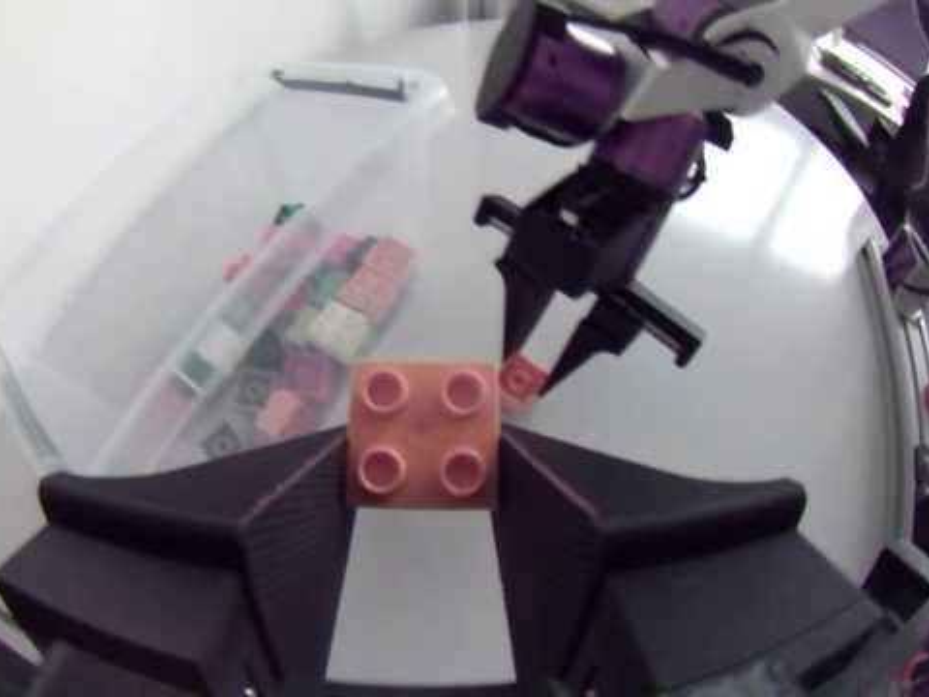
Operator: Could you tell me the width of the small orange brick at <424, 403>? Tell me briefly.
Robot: Close to 3.2 centimeters.
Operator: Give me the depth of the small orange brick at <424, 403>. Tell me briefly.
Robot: 9.2 centimeters.
